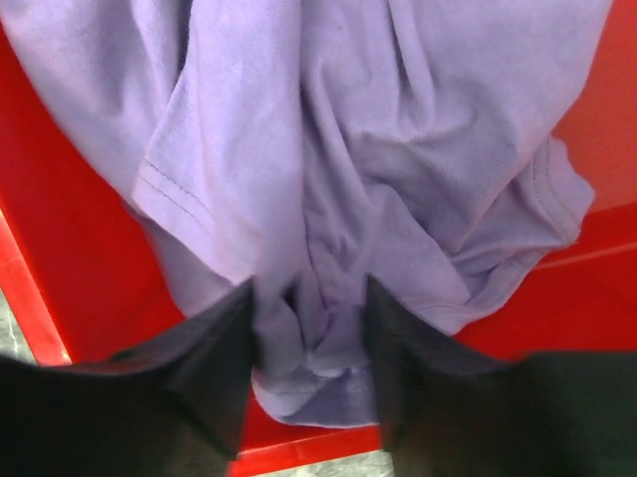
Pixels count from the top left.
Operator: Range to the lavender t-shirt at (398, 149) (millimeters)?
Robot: 148
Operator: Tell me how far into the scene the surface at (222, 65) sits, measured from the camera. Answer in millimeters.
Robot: 105
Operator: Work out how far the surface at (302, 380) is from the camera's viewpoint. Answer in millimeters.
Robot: 130
